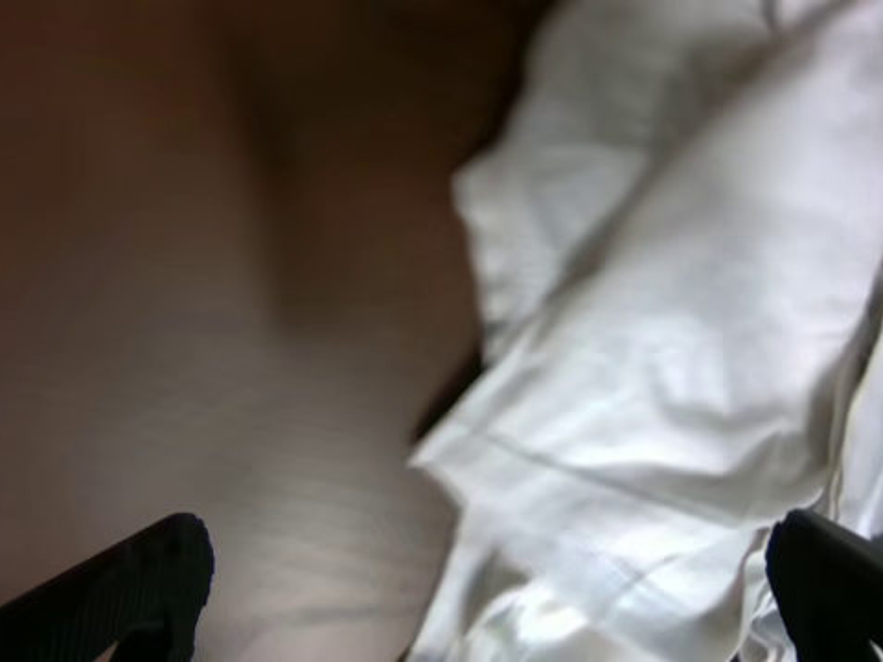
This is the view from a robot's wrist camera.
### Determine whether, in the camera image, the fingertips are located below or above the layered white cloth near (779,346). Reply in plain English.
In the camera image, the fingertips are below the layered white cloth near (779,346).

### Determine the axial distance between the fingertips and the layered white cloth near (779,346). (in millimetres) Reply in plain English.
Looking down the gripper's axis, the fingertips are behind the layered white cloth near (779,346) by 111 millimetres.

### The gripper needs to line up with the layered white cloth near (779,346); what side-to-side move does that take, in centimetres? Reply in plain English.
For the fingers to line up with the layered white cloth near (779,346), the hand should shift 9.9 centimetres right.

